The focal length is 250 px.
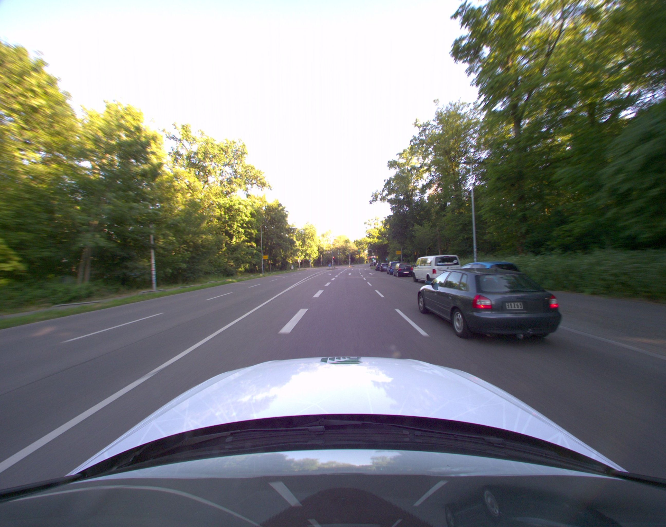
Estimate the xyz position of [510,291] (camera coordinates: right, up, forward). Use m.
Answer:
(2.99, -0.51, 4.30)

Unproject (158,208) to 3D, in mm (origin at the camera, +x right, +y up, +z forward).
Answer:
(-11379, 3334, 15828)

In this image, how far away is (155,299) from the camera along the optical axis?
39.2 feet

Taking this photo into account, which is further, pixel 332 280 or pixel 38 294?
pixel 332 280

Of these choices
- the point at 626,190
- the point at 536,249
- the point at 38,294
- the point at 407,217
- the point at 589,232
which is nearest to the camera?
the point at 626,190

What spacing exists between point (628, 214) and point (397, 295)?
840cm

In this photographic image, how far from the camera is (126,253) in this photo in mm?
16037

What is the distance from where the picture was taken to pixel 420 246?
36.0m

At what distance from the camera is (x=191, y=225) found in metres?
23.6

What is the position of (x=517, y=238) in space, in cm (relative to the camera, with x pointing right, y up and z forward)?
(1347, 171, 1862)

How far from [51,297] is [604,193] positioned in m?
23.8

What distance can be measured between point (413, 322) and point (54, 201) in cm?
2252

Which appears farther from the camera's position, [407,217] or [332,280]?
[407,217]

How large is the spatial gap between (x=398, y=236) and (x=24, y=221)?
38314mm

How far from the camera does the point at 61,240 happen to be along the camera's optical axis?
57.8ft

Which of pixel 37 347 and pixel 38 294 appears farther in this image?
pixel 38 294

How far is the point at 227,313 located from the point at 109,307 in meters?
5.89

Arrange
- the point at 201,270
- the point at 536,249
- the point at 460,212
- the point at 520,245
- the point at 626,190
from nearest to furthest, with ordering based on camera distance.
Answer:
the point at 626,190, the point at 536,249, the point at 520,245, the point at 201,270, the point at 460,212

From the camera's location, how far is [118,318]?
770 centimetres

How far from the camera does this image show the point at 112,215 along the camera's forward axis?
13.4 meters

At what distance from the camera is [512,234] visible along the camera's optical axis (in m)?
18.8

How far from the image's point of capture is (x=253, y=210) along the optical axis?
37410 mm

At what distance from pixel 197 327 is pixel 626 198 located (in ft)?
49.2
